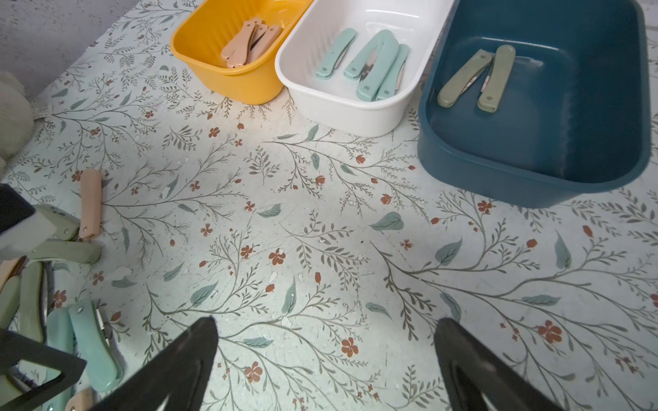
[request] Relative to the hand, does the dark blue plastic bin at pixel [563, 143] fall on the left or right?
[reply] Right
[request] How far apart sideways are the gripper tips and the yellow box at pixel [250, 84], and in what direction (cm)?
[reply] 9.9 centimetres left
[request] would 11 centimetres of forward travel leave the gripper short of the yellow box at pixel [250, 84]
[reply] Yes
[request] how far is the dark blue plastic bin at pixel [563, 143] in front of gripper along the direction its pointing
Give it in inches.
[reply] 7.2 inches
